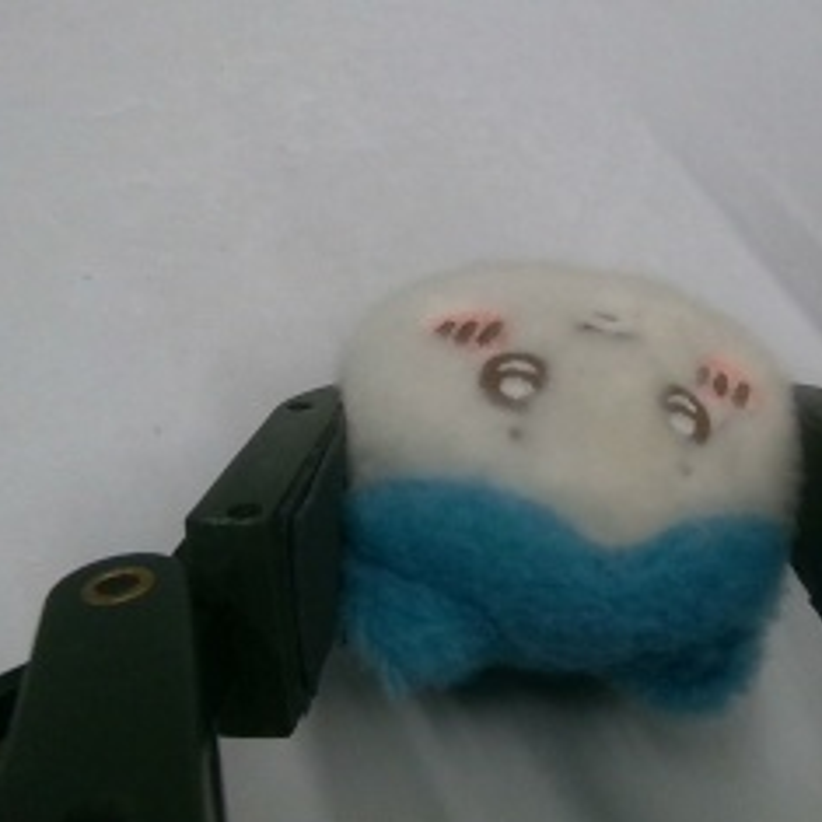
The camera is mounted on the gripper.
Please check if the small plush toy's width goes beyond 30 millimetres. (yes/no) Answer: yes
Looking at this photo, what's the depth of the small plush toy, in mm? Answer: 79 millimetres from the camera.
